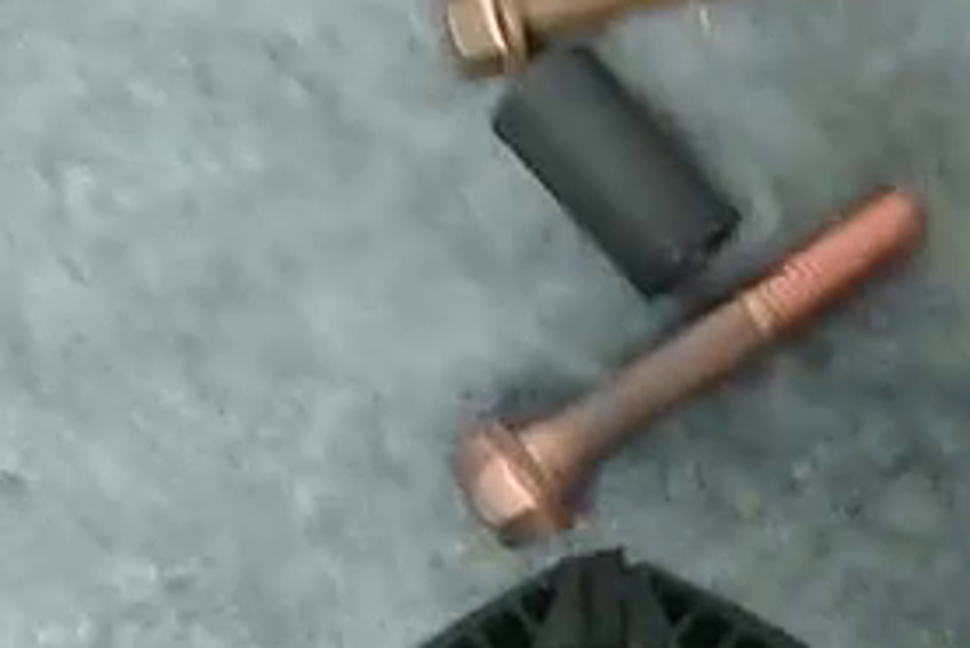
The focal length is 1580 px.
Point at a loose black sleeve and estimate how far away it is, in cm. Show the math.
Location: (614, 169)
Endpoints: (527, 67), (706, 264)
Span in the image = √((706 − 527)² + (264 − 67)²) = 266 px
Real span ≈ 3.6 cm
Distance = focal length × real span ÷ span in the image = 1580 × 3.6 ÷ 266 = 21.4 cm
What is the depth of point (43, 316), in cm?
22.4
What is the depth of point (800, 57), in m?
0.235
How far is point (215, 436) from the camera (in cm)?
22.1
